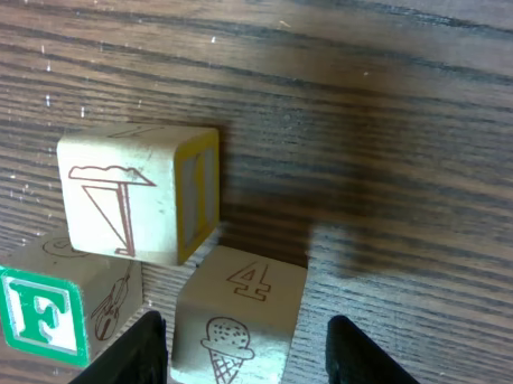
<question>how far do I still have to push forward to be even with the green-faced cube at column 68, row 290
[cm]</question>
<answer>roughly 0.7 centimeters</answer>
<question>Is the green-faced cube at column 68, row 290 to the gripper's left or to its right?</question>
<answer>left</answer>
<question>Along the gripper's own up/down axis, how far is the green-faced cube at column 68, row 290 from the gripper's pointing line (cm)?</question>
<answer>up by 0.8 centimeters</answer>
